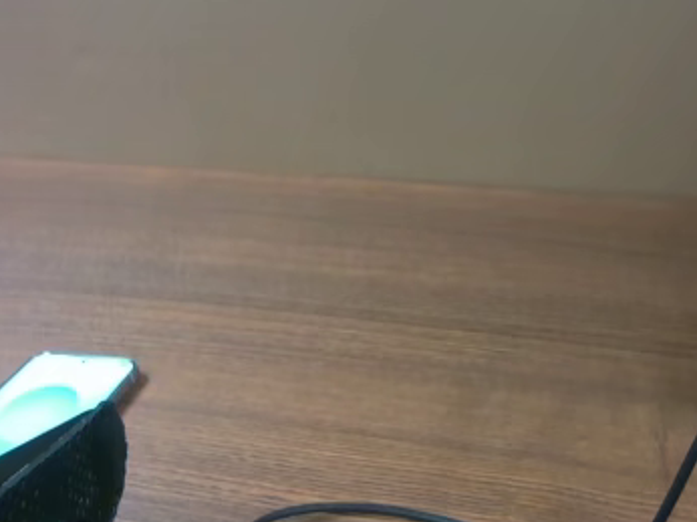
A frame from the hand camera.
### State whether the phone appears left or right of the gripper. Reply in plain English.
The phone lies to the gripper's left.

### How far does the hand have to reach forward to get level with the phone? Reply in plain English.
Looking down the gripper's axis, the fingertips are behind the phone by 0.217 meters.

